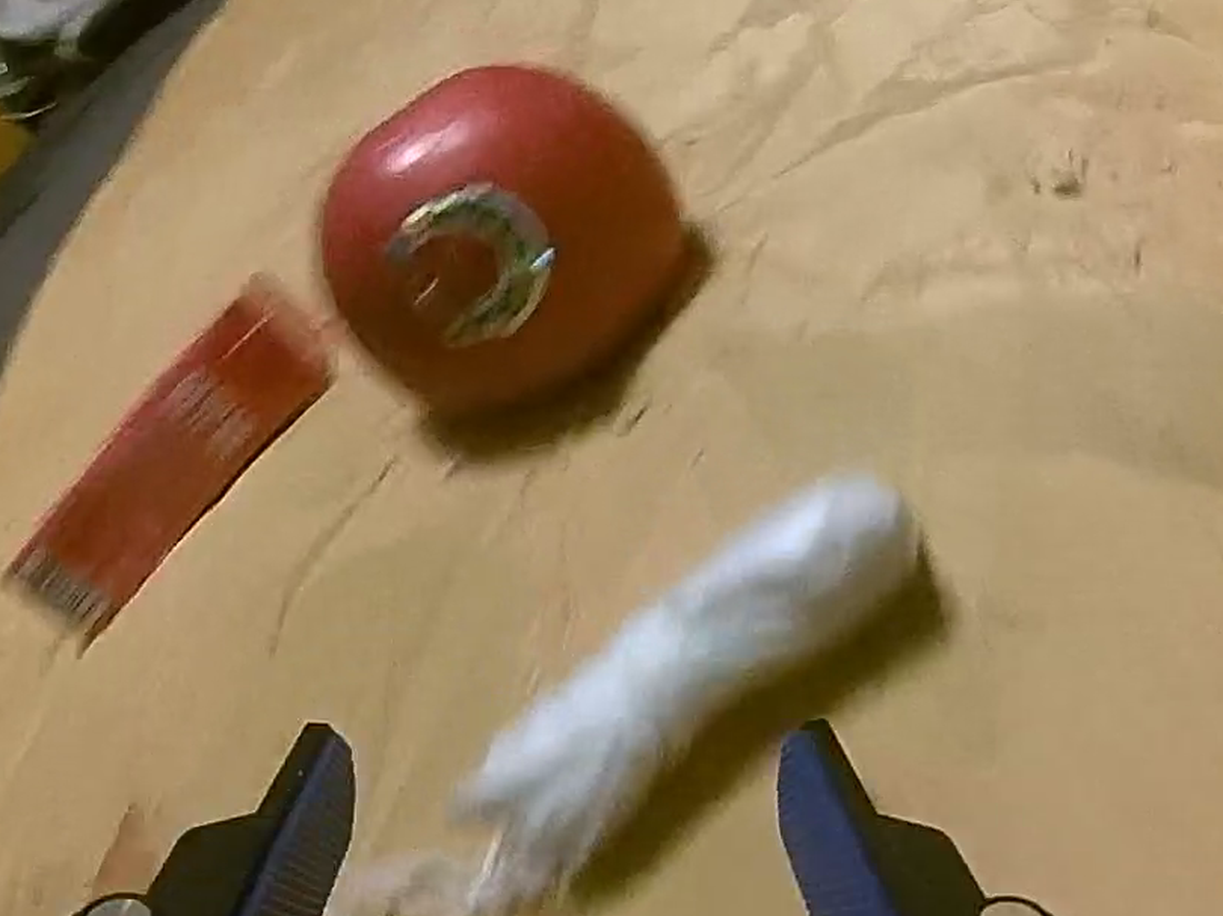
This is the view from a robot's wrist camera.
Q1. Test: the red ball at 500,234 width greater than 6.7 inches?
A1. No

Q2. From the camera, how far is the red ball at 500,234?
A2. It's roughly 18.4 centimeters from the lens.

